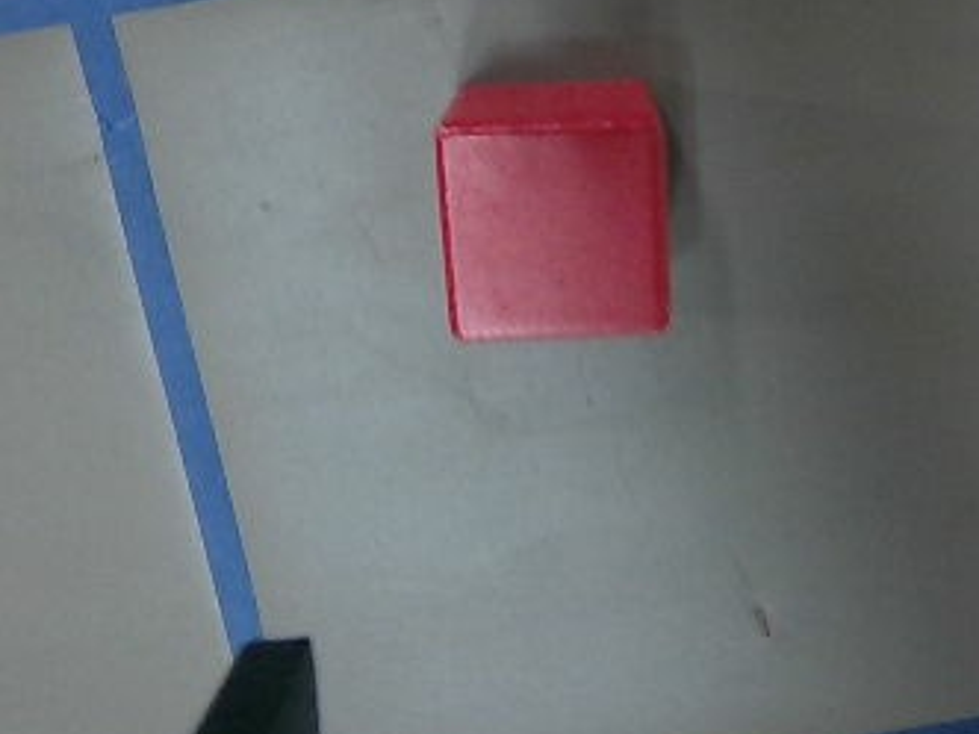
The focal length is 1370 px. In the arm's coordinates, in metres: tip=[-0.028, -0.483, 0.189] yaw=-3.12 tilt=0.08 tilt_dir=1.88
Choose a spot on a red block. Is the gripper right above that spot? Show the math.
Red block: pixel (555, 166)
Spot straight below the gripper: (665, 313)
Gap right in the image ≈ -0.023 m
Gap up in the image ≈ 0.034 m
Image right, in the arm's axes = (cos(yaw), sin(yaw)) = (cos(-3.12), sin(-3.12)) = (-1.000, -0.022)
Image up, in the arm's axes = (-sin(yaw), cos(yaw)) = (0.022, -1.000)
Move = gap right · image right + gap up · image up = -0.023 · (-1.000, -0.022) + 0.034 · (0.022, -1.000) = (0.024, -0.033) m
Target = tip + move = (-0.028, -0.483) + (0.024, -0.033) = (-0.004, -0.516) m
Distance to move = √(0.024² + (-0.033)²) = 0.041 m
Lined up (within 0.02 m)? 0.041 ≥ 0.02, so no
